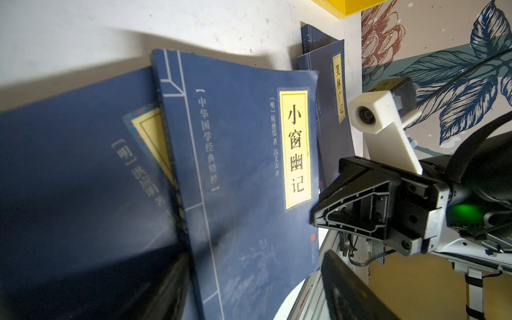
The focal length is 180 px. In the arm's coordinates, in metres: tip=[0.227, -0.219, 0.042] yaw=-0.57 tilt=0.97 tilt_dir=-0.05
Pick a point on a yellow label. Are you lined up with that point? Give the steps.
Yellow label: at (294, 119)
Going straight down, the gripper lands at: (221, 245)
Error right in the picture ≈ 0.061 m
Error up in the picture ≈ 0.076 m
Picture right, in the arm's axes = (cos(yaw), sin(yaw)) = (cos(-0.57), sin(-0.57)) = (0.842, -0.540)
Picture up, in the arm's axes = (-sin(yaw), cos(yaw)) = (0.540, 0.842)
Move = error right × picture right + error up × picture up = 0.061 × (0.842, -0.540) + 0.076 × (0.540, 0.842) = (0.092, 0.031) m
Goal = tip + move = (0.227, -0.219) + (0.092, 0.031) = (0.319, -0.188) m
Length of the move = √(0.092² + 0.031²) = 0.097 m
Lined up (within 0.02 m)? 0.097 ≥ 0.02, so no
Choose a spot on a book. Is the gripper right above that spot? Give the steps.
Book: at (239, 112)
Going straight down, the gripper lands at: (221, 245)
Error right in the picture ≈ 0.007 m
Error up in the picture ≈ 0.074 m
Picture right, in the arm's axes = (cos(yaw), sin(yaw)) = (cos(-0.57), sin(-0.57)) = (0.842, -0.540)
Picture up, in the arm's axes = (-sin(yaw), cos(yaw)) = (0.540, 0.842)
Move = error right × picture right + error up × picture up = 0.007 × (0.842, -0.540) + 0.074 × (0.540, 0.842) = (0.046, 0.059) m
Goal = tip + move = (0.227, -0.219) + (0.046, 0.059) = (0.273, -0.160) m
Length of the move = √(0.046² + 0.059²) = 0.075 m
Lined up (within 0.02 m)? 0.075 ≥ 0.02, so no
